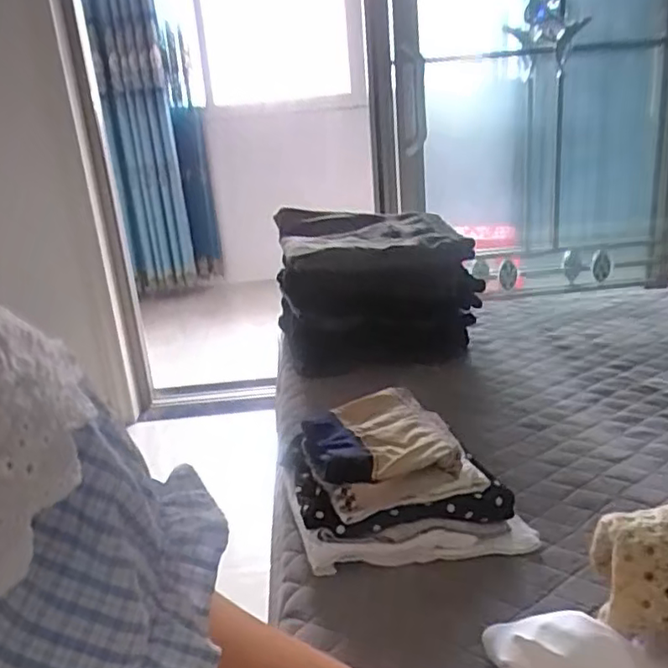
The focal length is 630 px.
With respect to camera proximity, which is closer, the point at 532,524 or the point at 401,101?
the point at 532,524

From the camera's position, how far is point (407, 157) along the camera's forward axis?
8.313 ft

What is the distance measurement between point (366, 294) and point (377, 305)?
3.6cm

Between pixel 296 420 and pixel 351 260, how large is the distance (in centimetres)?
31.7

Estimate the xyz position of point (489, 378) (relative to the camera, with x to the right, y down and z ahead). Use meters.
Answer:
(0.276, 0.079, 1.116)

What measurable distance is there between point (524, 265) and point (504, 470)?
1724 millimetres

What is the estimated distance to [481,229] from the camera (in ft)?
8.55

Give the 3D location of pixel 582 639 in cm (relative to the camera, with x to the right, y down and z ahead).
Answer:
(19.8, 24.3, 50.1)

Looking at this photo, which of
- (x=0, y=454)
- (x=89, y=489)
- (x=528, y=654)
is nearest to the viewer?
(x=0, y=454)

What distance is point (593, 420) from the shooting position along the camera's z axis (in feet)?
3.18

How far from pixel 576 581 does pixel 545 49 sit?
1966mm

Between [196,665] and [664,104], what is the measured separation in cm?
278.3

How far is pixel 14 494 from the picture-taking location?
6.00 inches

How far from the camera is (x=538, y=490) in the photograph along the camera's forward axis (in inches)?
31.68

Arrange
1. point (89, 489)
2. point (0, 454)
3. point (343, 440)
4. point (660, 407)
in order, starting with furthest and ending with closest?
point (660, 407), point (343, 440), point (89, 489), point (0, 454)

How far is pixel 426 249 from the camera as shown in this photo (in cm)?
117.1

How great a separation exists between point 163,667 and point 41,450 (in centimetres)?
9.2

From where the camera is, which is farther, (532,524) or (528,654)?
(532,524)

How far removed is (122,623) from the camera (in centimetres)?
18.1

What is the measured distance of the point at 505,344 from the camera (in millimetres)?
1262

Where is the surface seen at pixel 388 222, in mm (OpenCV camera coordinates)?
(111, -228, 1296)

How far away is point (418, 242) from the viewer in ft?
3.84

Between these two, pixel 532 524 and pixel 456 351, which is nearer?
pixel 532 524
